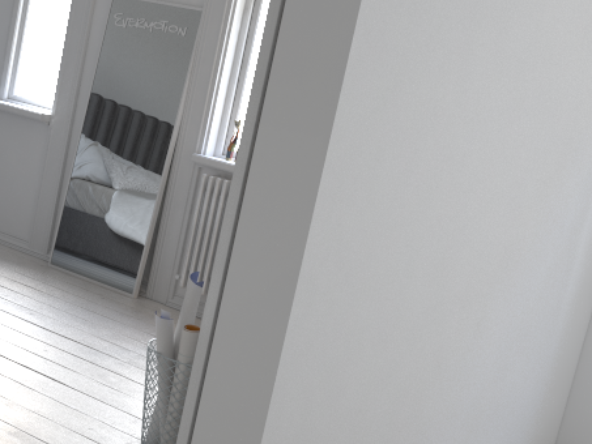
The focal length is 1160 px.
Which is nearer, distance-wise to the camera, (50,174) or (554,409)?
(554,409)

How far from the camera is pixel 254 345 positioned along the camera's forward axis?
120 inches

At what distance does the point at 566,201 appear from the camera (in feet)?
14.3

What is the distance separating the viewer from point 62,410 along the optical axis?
393 cm

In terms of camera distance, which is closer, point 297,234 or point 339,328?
point 297,234

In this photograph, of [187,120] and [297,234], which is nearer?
[297,234]

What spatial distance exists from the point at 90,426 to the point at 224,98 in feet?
8.65

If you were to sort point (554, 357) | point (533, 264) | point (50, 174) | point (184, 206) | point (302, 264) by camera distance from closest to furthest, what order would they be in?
point (302, 264)
point (533, 264)
point (554, 357)
point (184, 206)
point (50, 174)

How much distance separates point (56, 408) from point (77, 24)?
3194 mm

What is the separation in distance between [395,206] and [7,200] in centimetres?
411

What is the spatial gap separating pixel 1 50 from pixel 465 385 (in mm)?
4276

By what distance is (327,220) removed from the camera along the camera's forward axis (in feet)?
9.97

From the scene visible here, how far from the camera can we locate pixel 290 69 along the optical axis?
3.03 metres

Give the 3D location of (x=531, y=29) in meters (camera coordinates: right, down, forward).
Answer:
(0.73, -0.60, 3.74)

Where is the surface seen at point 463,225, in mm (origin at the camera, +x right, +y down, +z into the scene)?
(525, 13, 3701)

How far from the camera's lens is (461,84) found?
346 cm

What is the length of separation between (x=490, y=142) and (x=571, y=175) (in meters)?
0.74

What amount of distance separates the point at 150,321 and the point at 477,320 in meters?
2.14

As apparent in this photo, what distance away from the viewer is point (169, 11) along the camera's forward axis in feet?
20.4

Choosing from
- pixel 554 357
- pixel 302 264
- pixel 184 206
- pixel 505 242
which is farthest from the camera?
pixel 184 206

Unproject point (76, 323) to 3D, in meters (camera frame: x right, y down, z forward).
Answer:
(-1.01, 0.46, 5.27)

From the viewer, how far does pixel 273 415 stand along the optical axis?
306 cm

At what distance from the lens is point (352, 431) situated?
3439mm
